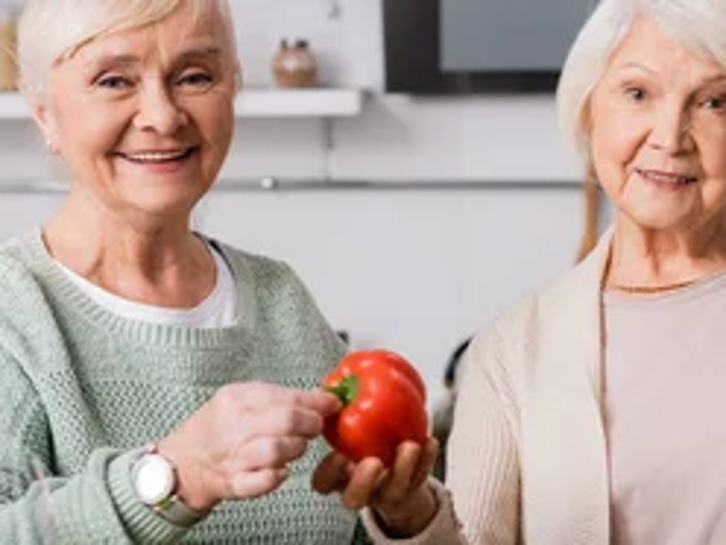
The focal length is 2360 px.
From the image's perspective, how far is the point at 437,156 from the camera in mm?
4306

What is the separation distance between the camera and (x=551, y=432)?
2094 mm

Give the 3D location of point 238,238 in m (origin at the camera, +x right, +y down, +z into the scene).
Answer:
(-0.23, -0.06, 4.33)

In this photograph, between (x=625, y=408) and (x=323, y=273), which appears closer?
(x=625, y=408)

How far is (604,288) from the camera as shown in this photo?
2.18 metres

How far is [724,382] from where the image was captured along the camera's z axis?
2105mm

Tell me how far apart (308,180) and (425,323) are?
35 centimetres

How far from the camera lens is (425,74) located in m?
4.20

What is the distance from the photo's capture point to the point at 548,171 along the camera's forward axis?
169 inches

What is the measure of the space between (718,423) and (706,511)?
8cm

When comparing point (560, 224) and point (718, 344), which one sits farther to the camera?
point (560, 224)

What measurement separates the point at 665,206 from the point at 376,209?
2.29m

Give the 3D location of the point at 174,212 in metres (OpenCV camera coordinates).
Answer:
(-0.15, -0.05, 1.90)

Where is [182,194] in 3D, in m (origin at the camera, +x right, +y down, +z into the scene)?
(-0.14, -0.06, 1.88)

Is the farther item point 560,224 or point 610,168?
point 560,224

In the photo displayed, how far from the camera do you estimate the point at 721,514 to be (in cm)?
205

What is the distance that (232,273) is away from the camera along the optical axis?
207 centimetres

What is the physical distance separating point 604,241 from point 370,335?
219 centimetres

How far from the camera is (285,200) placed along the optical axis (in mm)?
4330

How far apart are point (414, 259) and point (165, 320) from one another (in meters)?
2.44

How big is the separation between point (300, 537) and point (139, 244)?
274 millimetres
